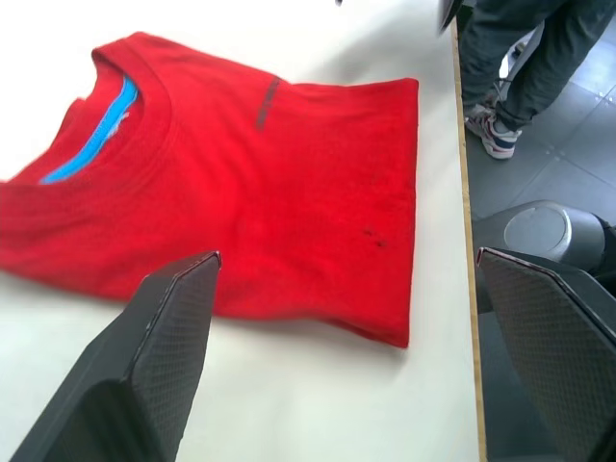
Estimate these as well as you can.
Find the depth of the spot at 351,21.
313 mm
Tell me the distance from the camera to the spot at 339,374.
171 mm
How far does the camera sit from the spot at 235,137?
238 mm
